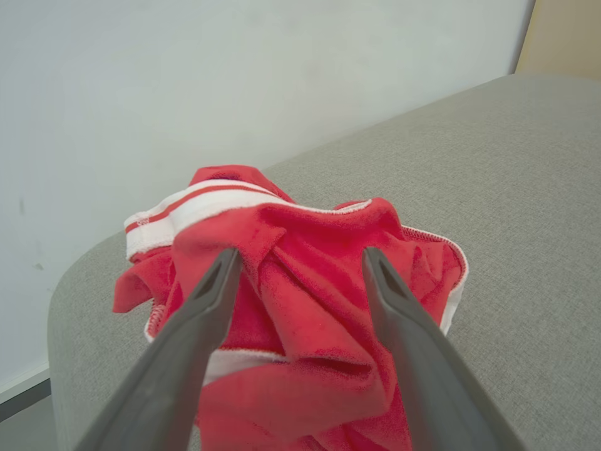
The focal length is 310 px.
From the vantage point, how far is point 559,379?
138 mm

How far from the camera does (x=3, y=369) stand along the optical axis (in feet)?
1.564

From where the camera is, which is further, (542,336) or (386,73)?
(386,73)

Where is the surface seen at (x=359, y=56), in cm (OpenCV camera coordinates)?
(10.2, -28.9, 53.8)

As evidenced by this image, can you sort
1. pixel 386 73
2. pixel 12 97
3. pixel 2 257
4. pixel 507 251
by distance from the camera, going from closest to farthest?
1. pixel 507 251
2. pixel 12 97
3. pixel 2 257
4. pixel 386 73

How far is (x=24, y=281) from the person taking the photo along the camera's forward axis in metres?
0.439

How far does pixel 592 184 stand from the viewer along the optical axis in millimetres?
247

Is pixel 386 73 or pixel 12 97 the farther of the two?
pixel 386 73

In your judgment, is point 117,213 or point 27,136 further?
point 117,213

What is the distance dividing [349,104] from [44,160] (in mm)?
473

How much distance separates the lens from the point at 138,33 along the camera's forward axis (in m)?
0.378

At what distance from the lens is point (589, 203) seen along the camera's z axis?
0.229m

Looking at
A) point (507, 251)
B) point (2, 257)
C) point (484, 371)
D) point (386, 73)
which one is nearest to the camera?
point (484, 371)

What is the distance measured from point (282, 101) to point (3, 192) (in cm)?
39.7

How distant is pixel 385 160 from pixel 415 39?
0.396 m

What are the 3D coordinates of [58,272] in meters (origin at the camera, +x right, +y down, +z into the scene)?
(-0.366, 0.071, 0.459)

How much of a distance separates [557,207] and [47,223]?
0.585 m

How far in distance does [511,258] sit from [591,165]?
0.541ft

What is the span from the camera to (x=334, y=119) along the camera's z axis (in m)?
0.575

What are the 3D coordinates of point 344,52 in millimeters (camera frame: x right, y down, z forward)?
(74, -285, 519)

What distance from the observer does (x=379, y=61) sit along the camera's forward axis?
1.841 feet

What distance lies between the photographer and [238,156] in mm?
518

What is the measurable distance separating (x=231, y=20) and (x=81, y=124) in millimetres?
234
